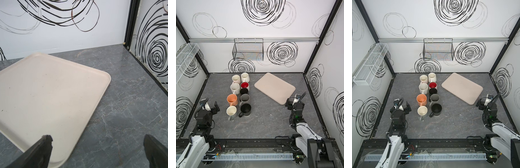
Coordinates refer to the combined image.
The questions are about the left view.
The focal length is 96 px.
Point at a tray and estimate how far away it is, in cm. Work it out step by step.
Position in the image: (38, 91)
Endpoints: (7, 137), (63, 59)
Apparent size = √((63 − 7)² + (137 − 59)²) = 96 px
Physical size ≈ 28.3 cm
Distance from the camera = focal length × physical size ÷ apparent size = 96 × 28.3 ÷ 96 = 28.3 cm
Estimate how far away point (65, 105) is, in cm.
25.5
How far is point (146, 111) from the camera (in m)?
0.240
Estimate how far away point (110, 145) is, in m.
0.192
